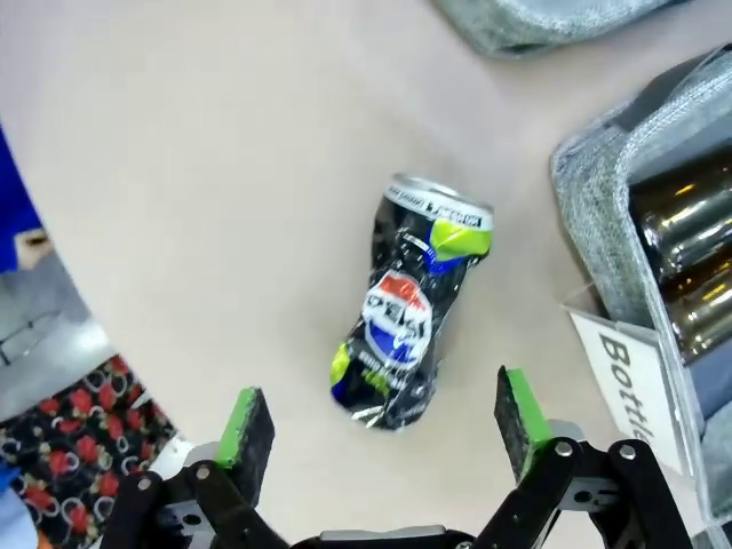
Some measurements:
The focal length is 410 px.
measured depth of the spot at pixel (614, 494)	8.1 cm
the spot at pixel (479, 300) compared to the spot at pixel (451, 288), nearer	the spot at pixel (451, 288)
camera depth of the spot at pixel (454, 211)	17.6 cm
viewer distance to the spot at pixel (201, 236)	25.6 cm
